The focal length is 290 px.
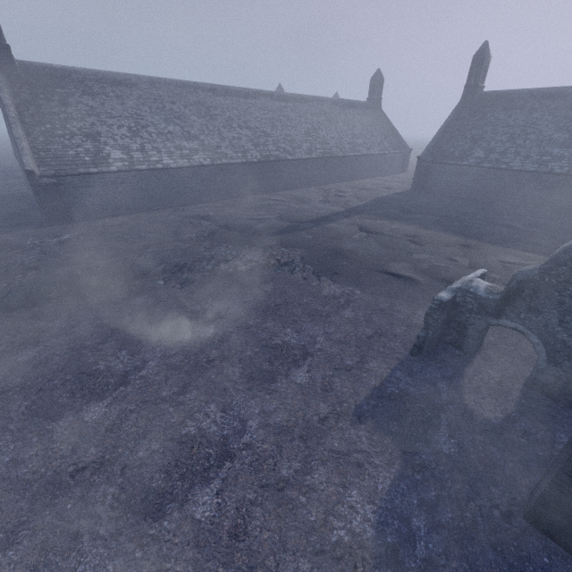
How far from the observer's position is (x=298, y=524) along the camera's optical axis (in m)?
4.56

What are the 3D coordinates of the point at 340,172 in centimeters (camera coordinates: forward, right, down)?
(3403, 643, -1345)

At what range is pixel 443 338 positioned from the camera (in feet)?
27.6

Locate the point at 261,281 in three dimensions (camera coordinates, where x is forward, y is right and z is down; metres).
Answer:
(11.79, -1.01, -0.20)

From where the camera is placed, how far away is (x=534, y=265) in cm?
660

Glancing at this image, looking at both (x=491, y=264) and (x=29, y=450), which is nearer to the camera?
(x=29, y=450)

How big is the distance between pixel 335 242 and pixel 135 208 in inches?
588

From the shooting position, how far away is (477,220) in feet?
67.2

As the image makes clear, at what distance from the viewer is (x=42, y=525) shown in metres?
4.50

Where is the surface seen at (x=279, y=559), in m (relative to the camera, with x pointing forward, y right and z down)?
(4.19, -0.10, 4.00)

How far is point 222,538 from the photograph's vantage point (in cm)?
439

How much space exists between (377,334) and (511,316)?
3.34 meters

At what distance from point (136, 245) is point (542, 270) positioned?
16231 mm

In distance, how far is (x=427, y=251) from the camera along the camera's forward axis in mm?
14992

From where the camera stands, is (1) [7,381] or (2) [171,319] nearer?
(1) [7,381]

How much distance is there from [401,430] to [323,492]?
2.14m

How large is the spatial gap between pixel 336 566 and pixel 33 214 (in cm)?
2558

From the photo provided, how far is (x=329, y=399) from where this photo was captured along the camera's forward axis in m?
6.69

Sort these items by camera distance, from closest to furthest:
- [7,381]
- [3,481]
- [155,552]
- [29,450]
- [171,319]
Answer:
[155,552]
[3,481]
[29,450]
[7,381]
[171,319]

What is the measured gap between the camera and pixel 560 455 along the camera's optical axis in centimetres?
435

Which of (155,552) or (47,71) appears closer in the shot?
(155,552)

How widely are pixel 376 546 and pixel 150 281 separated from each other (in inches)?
424

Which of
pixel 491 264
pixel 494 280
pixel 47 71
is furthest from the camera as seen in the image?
pixel 47 71
